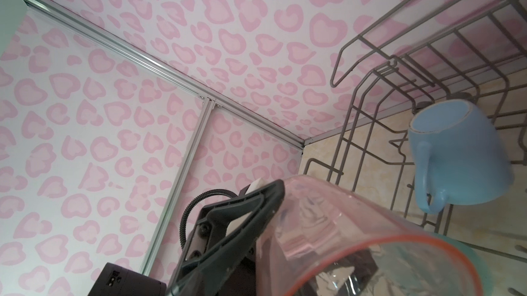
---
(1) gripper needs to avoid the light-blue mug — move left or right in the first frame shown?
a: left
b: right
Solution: a
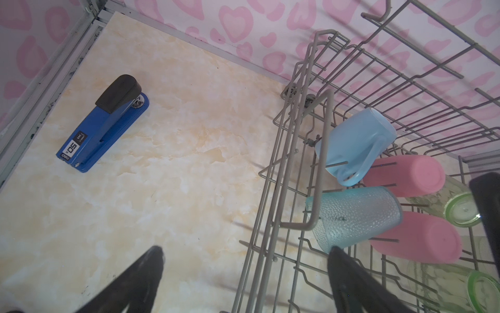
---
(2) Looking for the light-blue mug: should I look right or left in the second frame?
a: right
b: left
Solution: a
